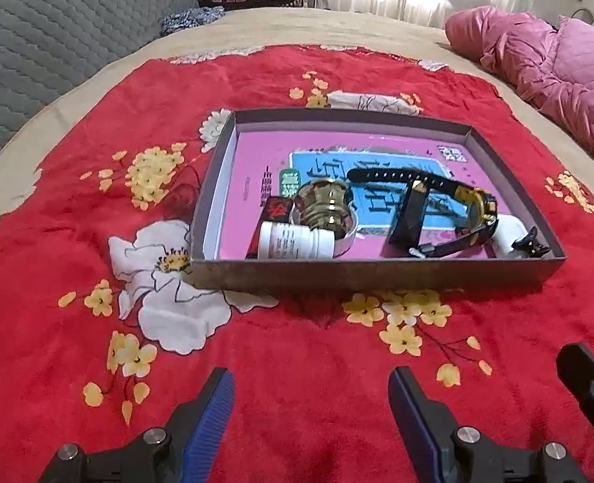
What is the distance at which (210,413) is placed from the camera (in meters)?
0.086

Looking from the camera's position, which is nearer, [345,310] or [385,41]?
[345,310]

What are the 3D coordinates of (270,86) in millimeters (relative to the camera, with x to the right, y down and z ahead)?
(-43, -241, 444)

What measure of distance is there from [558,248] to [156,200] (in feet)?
1.253

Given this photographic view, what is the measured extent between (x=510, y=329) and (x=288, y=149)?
0.276 m

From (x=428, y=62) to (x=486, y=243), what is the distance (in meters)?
0.632

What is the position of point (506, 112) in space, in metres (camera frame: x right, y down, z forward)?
(0.421, -0.287, 0.511)

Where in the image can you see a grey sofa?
[35, 34]

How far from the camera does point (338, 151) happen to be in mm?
333

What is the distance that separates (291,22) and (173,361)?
1245 millimetres

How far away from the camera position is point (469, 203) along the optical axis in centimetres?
25.3

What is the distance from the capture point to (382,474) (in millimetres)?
132

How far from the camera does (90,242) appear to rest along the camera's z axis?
24.3 cm

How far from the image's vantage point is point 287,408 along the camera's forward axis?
15.9 centimetres

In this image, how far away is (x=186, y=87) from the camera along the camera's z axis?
480mm

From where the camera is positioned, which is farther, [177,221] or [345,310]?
[177,221]

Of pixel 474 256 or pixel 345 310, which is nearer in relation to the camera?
pixel 345 310

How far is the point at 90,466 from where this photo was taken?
56 mm
